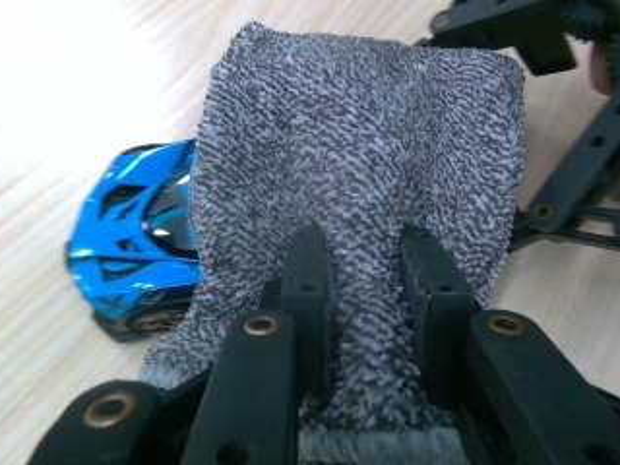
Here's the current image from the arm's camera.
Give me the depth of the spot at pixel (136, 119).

~8.0 inches.

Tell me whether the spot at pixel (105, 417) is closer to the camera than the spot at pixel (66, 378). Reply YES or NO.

YES.

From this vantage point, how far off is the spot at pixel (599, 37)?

~5.1 inches.

